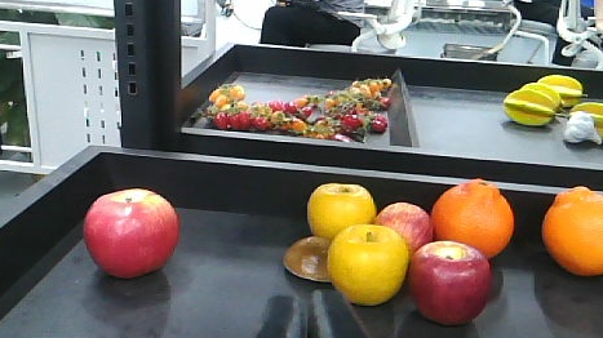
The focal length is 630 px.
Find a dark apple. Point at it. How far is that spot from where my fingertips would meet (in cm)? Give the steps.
Where the fingertips would meet: at (307, 337), depth ≈ 12.0 cm
Dark apple: at (448, 275), depth ≈ 58.9 cm
Ahead = object depth - fingertip depth = 58.9 - 12.0 = 46.9 cm
Right of the fingertips ≈ 13.1 cm
Down from the fingertips ≈ 6.0 cm
Straight-line distance = √(ahead² + right² + down²) = √(46.9² + 13.1² + 6.0²) = 49.1 cm
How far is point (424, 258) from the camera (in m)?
0.611
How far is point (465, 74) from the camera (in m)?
1.528
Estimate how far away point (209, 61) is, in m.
1.349
